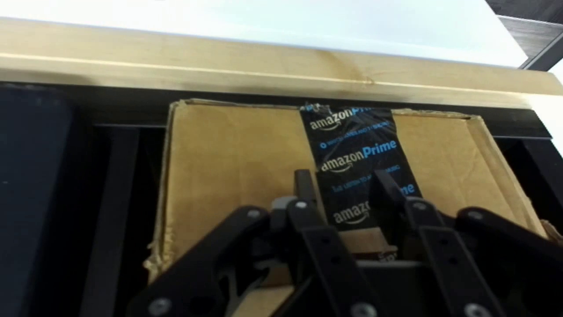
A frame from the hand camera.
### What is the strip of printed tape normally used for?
It is normally used to seal a package shut for shipping.

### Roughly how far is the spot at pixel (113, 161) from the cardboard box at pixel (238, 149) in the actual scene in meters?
0.088

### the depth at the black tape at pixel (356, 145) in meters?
0.212

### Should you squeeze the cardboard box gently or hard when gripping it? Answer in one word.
Gently

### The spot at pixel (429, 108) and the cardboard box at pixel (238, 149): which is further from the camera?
spot at pixel (429, 108)

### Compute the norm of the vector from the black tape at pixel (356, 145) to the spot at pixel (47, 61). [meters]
0.216

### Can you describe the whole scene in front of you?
A worn brown cardboard box sealed with black Amazon Prime tape is in view, with your black gripper fingers in front of it. Behind it are a dark edge, a pale wood-coloured strip and a bright white surface. A dark object stands at the left side of the view.

